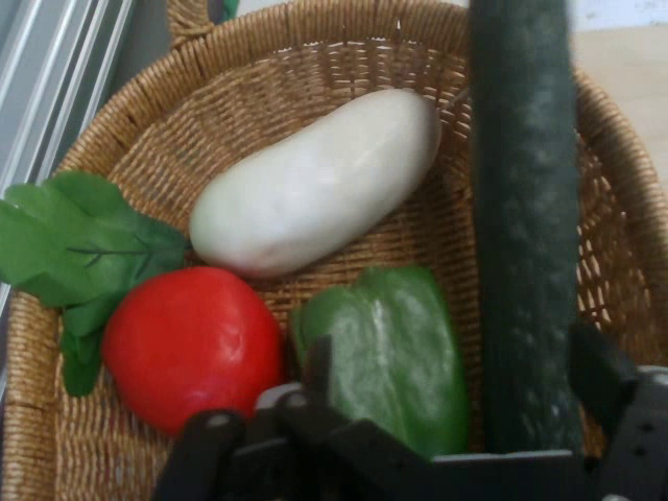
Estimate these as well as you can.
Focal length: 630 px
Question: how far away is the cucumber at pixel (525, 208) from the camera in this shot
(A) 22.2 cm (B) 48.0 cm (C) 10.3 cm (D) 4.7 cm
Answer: A

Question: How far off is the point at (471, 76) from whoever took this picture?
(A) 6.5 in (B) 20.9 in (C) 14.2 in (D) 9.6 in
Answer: D

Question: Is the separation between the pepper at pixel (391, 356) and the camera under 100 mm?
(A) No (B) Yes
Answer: A

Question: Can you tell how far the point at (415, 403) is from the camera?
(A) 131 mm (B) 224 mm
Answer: B

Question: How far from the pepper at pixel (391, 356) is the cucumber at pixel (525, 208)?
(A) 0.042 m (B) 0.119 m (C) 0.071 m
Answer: C

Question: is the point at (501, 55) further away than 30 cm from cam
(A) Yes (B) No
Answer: B

